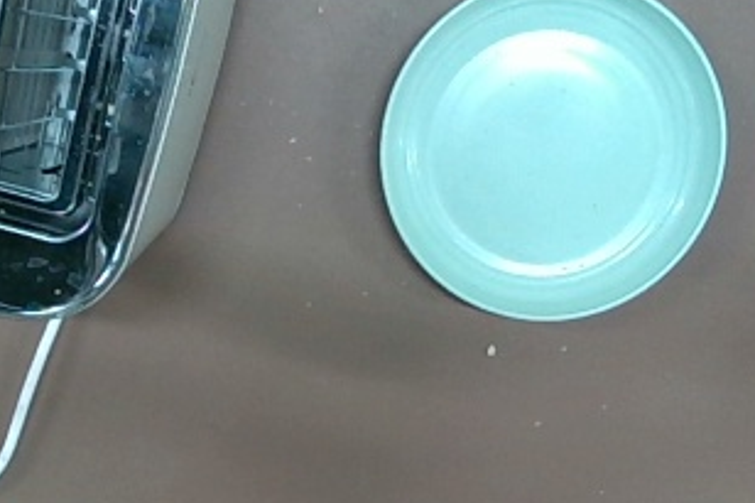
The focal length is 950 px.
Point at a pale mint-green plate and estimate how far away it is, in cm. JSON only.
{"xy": [557, 128], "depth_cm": 56.0}
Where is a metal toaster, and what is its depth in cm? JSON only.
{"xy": [6, 197], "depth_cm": 38.5}
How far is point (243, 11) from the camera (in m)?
0.548
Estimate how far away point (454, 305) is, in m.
0.592
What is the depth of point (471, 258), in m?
0.574
